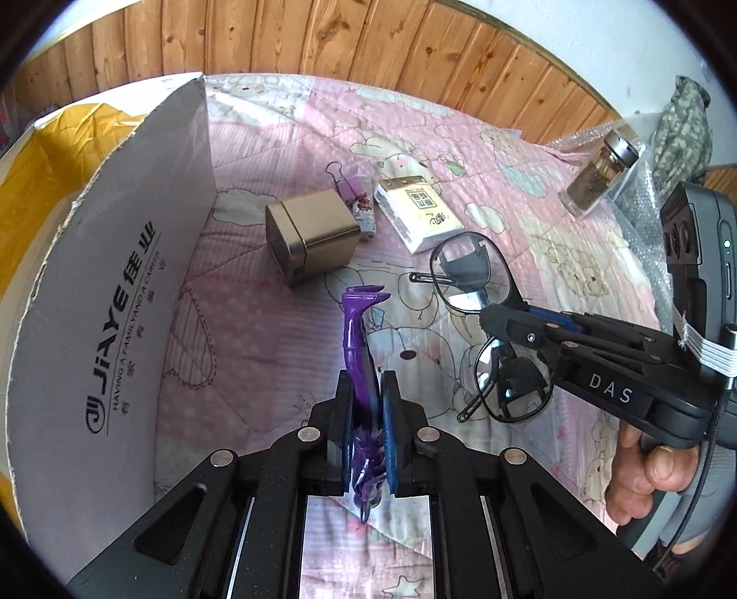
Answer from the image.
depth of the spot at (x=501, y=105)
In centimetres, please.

43.2

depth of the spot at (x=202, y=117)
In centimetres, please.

13.6

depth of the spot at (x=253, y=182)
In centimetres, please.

23.3

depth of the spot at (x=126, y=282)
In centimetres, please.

9.7

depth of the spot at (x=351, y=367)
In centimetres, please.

10.2

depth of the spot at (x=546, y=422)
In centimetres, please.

19.9

